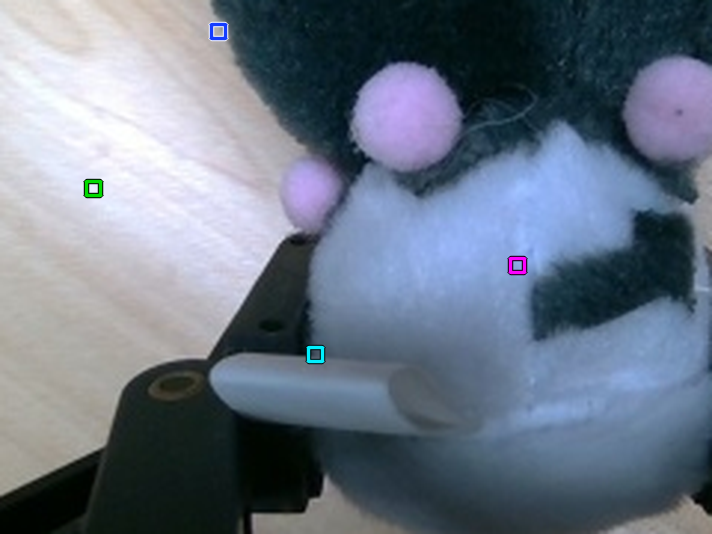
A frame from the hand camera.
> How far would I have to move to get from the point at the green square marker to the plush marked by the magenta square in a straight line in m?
0.119 metres
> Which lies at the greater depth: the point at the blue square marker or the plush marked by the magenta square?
The point at the blue square marker
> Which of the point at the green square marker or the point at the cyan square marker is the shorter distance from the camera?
The point at the cyan square marker
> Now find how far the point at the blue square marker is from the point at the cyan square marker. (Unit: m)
0.092 metres
